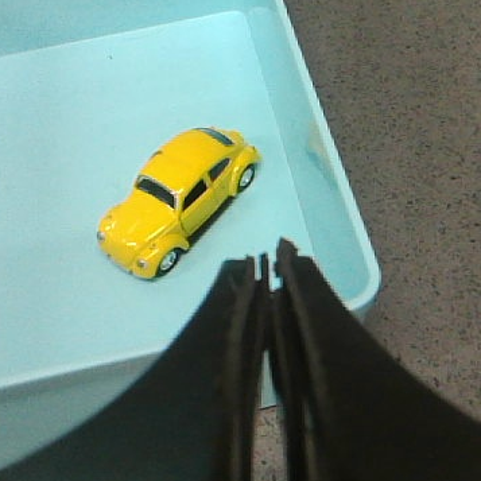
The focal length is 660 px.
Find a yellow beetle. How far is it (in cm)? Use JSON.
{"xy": [206, 165], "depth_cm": 36.8}
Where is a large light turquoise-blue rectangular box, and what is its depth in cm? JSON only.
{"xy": [20, 57], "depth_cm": 50.0}
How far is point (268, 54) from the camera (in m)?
0.418
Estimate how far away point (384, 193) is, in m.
0.392
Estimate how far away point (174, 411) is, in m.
0.070
